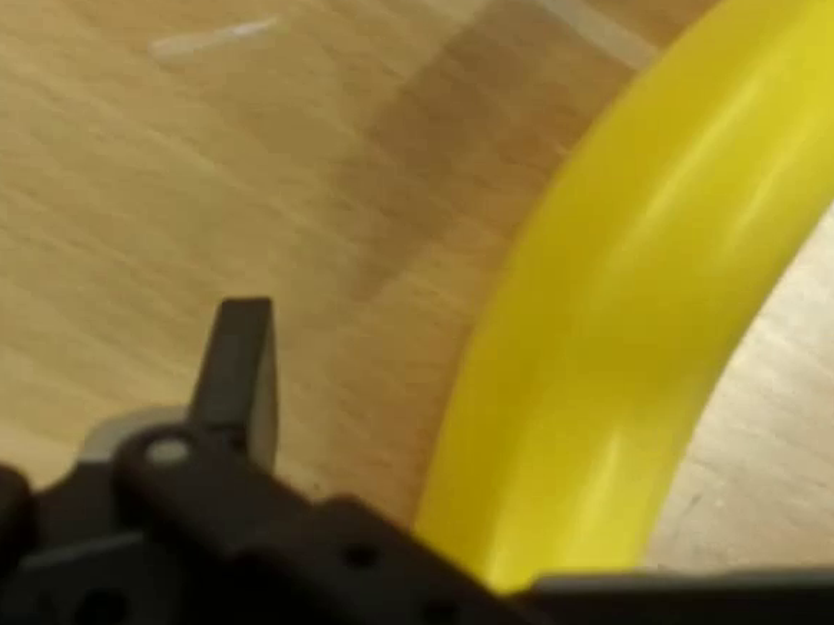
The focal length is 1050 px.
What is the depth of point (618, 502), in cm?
14.0
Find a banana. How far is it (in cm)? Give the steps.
Location: (635, 290)
Edges: (580, 143), (774, 285)
Apparent size = sqrt((774 - 580)^2 + (285 - 143)^2) = 240 px
Real size: about 3.0 cm
Distance from the camera = focal length * real size / apparent size = 1050 * 3.0 / 240 = 13.1 cm
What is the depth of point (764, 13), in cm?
13.2
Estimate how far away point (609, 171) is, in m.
0.131
